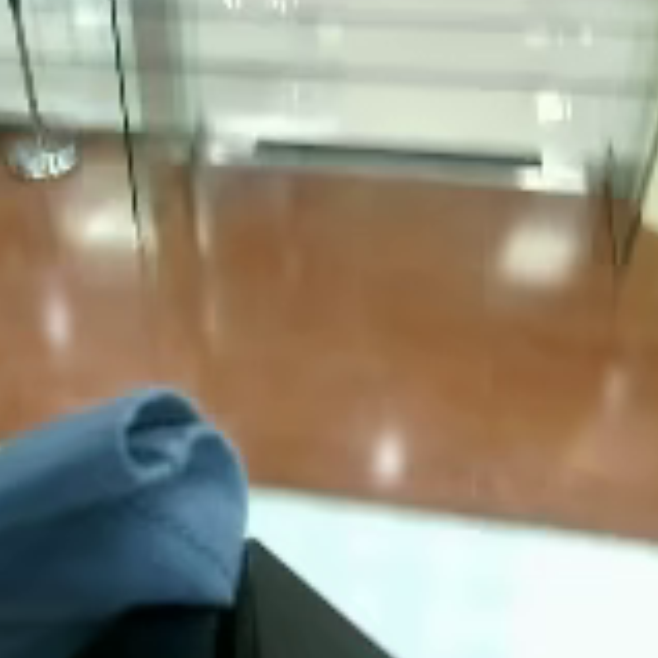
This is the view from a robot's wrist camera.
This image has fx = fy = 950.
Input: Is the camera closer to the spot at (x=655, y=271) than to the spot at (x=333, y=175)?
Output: Yep
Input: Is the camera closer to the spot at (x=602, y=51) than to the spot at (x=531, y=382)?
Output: Nope
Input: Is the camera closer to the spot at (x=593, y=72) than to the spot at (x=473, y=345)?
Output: Nope
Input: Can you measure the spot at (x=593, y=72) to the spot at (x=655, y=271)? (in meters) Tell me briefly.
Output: The estimated distance from the spot at (x=655, y=271) to the spot at (x=593, y=72) is 0.36 meters.
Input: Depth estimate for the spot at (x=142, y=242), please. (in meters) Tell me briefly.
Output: The spot at (x=142, y=242) sits 1.35 meters from the camera.
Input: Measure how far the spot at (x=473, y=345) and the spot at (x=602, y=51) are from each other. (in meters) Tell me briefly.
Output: The straight-line distance between the spot at (x=473, y=345) and the spot at (x=602, y=51) is 0.56 meters.
